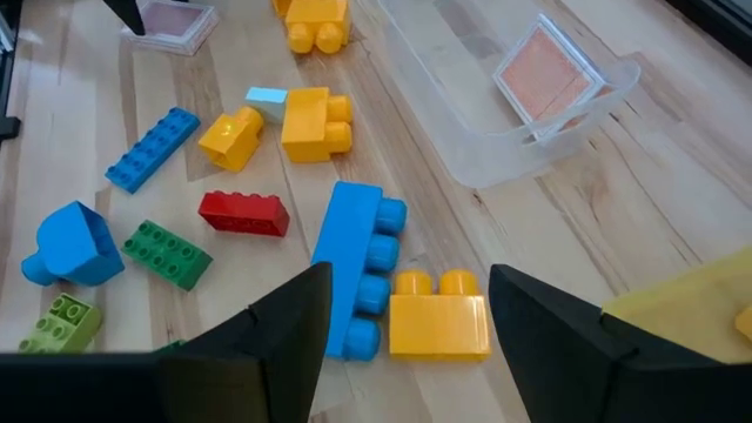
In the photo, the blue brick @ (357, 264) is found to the left of the gripper.
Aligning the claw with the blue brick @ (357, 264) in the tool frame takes 0.02 metres left and 0.07 metres down.
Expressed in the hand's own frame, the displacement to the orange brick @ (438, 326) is 0.03 metres right, 0.10 metres down and 0.11 metres forward.
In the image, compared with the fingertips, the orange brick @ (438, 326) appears lower.
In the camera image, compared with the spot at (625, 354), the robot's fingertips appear higher.
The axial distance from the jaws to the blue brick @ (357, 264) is 0.15 metres.
